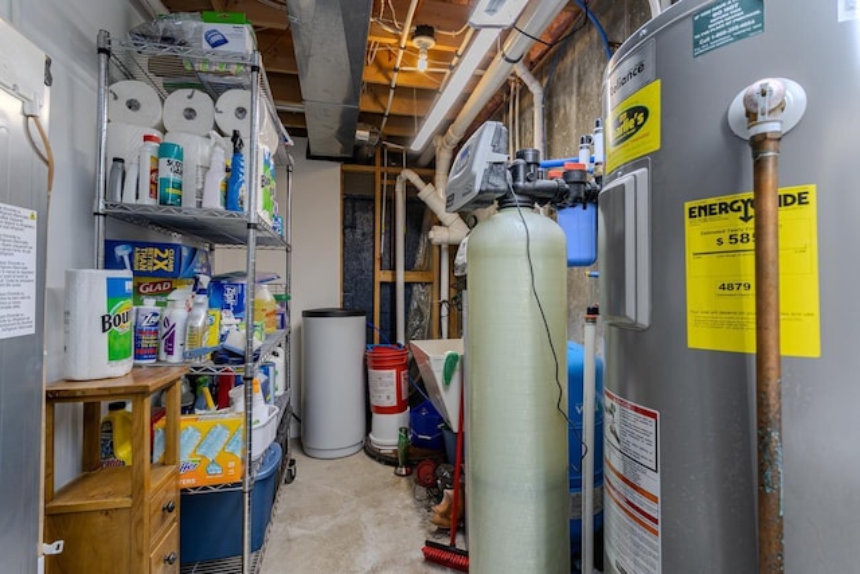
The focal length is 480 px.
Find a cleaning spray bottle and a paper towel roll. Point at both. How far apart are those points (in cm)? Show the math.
Cleaning spray bottle: pixel (198, 320), depth ≈ 151.6 cm
Paper towel roll: pixel (98, 323), depth ≈ 120.6 cm
Offset across the image ≈ 10.0 cm
Depth offset = 151.6 - 120.6 = 31.0 cm
Straight-line distance = √(offset across the image² + depth offset²) = √(10.0² + 31.0²) = 32.6 cm
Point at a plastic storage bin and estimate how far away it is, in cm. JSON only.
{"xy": [226, 515], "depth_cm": 164.5}
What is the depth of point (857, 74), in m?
0.691
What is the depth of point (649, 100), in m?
0.850
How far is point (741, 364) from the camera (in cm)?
74.8
